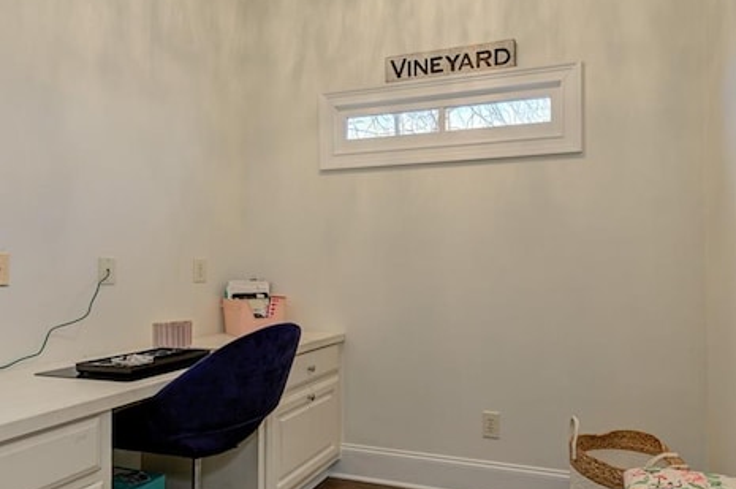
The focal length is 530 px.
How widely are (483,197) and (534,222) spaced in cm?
27

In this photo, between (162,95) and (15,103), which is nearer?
(15,103)

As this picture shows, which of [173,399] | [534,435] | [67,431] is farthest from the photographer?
[534,435]

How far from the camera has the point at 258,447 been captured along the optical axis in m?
2.12

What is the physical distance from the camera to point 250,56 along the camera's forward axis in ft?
10.2

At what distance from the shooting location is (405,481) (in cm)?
260

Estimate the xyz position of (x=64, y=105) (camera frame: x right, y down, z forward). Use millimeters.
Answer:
(-1121, -515, 2110)

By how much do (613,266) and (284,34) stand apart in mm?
2146

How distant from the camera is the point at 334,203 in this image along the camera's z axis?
9.36ft

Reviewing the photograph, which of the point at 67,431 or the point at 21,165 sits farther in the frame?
the point at 21,165

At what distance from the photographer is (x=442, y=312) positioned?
259 centimetres

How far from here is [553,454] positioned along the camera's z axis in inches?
91.5

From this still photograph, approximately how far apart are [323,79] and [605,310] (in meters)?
1.87

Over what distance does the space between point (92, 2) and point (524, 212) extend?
2.00 metres

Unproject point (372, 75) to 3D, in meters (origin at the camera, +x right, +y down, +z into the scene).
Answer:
(0.03, -0.88, 2.81)

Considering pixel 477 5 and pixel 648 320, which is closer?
pixel 648 320

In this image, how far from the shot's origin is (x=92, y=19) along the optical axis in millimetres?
2239

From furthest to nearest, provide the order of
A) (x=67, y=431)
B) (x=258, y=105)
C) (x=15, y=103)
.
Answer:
(x=258, y=105) → (x=15, y=103) → (x=67, y=431)

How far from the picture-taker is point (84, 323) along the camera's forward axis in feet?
7.00

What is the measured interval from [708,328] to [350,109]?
2.00m

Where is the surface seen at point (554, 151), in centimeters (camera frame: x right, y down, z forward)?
(86, -43, 239)

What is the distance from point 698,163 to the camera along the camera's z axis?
216 centimetres

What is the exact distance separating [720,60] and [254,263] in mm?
2406
